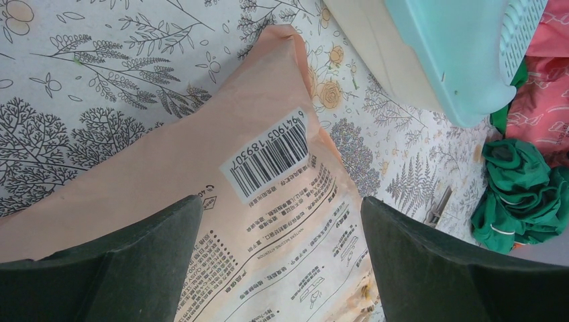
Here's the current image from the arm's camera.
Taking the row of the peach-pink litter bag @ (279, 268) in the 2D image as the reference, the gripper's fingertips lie above it.
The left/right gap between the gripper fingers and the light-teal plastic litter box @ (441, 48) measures 12.0 cm right.
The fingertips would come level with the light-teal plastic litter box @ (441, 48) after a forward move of 12.5 cm.
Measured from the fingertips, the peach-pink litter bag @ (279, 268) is 6.8 cm away.
